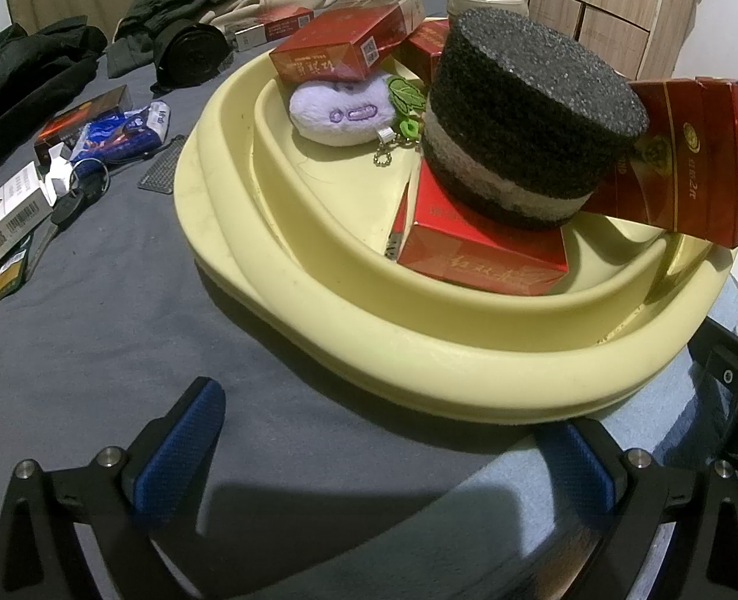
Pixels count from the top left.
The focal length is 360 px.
- Estimate depth: pixel <459, 331>.
- ~0.092 m
- Along the camera's viewing axis, how much farther is pixel <231, 376> than pixel <449, 563>?
- ~0.032 m
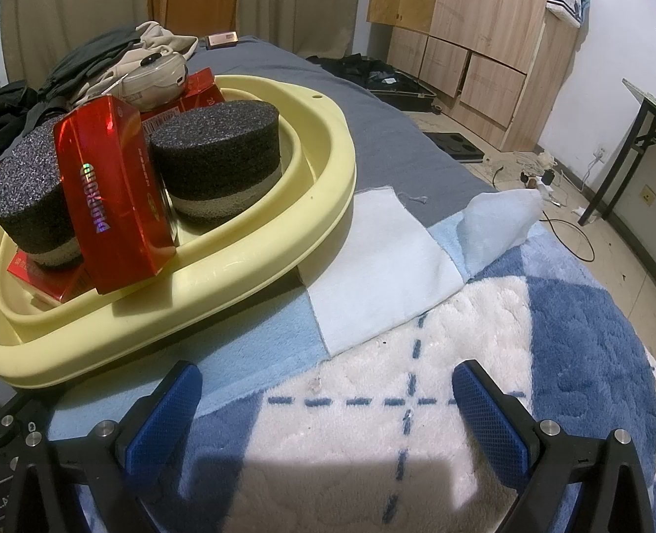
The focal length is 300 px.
- Estimate depth: pixel <421, 500>.
- ~0.074 m
- Along the camera's viewing axis, how much farther is pixel <249, 333> than pixel <159, 220>?
- ~0.022 m
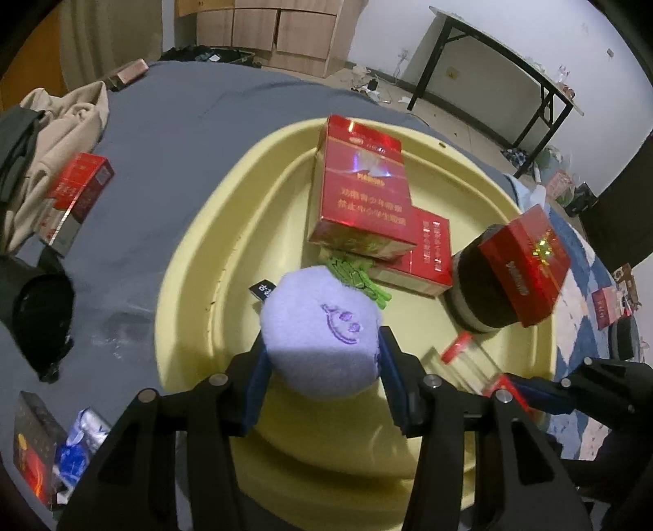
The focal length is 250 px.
- Estimate depth: pixel <385, 459>.
- ~0.109 m
- Along the camera's viewing axis, how much farther is pixel <304, 116> than pixel <269, 313>?
- ~0.105 m
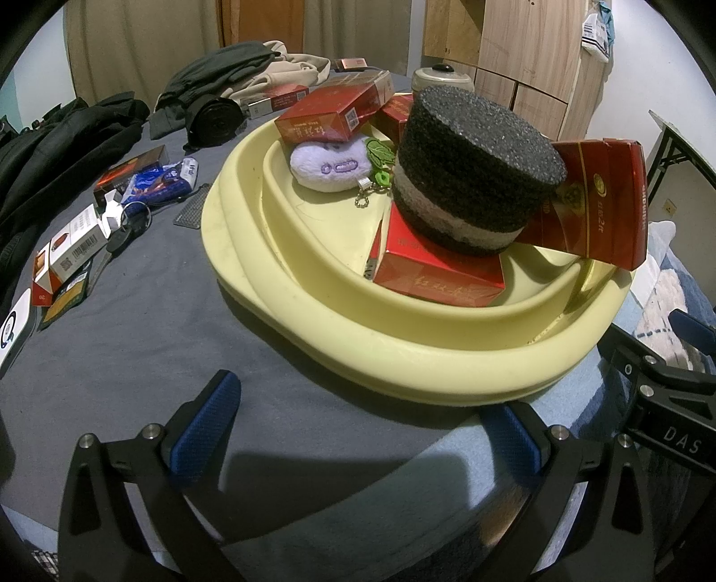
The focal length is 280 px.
- Estimate depth: pixel <205, 310>.
- ~0.125 m
